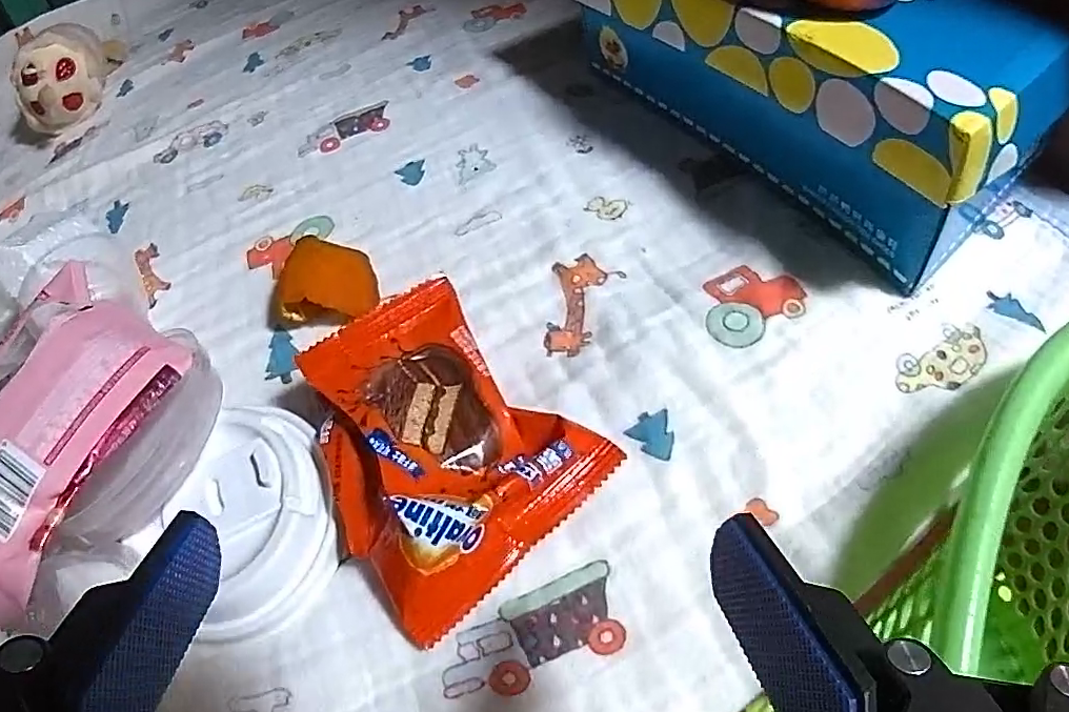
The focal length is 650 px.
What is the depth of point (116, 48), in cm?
49.6
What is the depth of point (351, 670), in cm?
18.1
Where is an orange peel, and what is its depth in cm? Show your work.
Position in the image: (322, 281)
Edges: (274, 283), (377, 276)
Apparent span = sqrt((377 - 274)^2 + (283 - 276)^2) = 103 px
Physical span: about 4.4 cm
Depth = focal length * physical span / apparent span = 650 * 4.4 / 103 = 27.8 cm
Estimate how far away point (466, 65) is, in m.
0.376
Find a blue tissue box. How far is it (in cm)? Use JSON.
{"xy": [829, 82], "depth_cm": 19.1}
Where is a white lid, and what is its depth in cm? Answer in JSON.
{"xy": [261, 504], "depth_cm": 20.4}
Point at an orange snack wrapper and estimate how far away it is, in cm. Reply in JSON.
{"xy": [450, 440], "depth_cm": 20.4}
